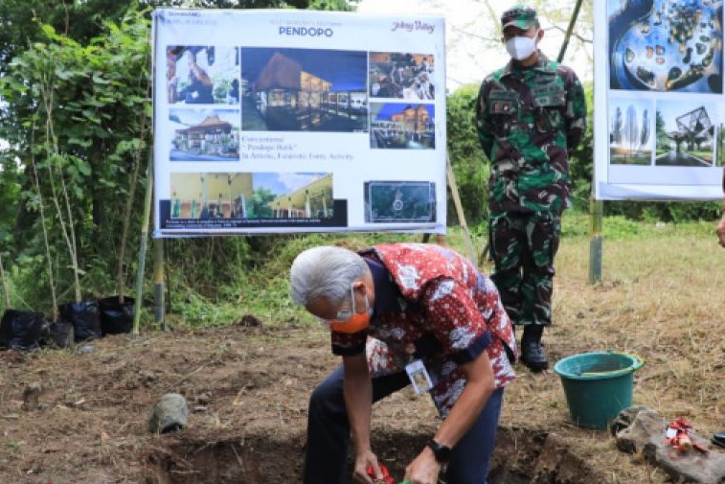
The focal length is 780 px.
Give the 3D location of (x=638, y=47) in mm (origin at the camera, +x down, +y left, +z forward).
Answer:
(-1490, -2109, 6154)

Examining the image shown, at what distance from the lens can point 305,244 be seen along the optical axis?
8.53 meters

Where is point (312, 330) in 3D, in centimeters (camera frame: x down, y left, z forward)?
(66, 38, 581)

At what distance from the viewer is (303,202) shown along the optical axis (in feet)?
18.6

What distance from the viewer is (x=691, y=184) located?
20.5ft

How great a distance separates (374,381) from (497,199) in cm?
195

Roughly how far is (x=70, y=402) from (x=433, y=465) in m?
2.40

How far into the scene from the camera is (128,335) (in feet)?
18.1

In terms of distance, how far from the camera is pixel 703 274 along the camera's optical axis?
7.45 m

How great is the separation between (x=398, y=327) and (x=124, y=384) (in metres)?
2.24

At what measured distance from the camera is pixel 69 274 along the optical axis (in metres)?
6.28

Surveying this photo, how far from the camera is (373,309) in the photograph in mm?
2411

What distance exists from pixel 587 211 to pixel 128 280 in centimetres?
1093

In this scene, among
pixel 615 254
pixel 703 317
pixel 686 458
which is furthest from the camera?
pixel 615 254

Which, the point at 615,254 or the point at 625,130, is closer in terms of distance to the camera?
the point at 625,130

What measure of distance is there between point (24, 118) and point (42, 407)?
296 centimetres

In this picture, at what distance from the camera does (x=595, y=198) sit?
629 centimetres

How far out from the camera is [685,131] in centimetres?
625

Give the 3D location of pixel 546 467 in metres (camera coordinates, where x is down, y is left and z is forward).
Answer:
(0.96, -0.78, 3.35)

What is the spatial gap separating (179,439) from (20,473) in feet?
2.31

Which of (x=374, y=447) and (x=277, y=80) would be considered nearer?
(x=374, y=447)

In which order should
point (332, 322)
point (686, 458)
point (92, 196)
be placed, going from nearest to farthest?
point (332, 322), point (686, 458), point (92, 196)

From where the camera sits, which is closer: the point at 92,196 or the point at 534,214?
the point at 534,214
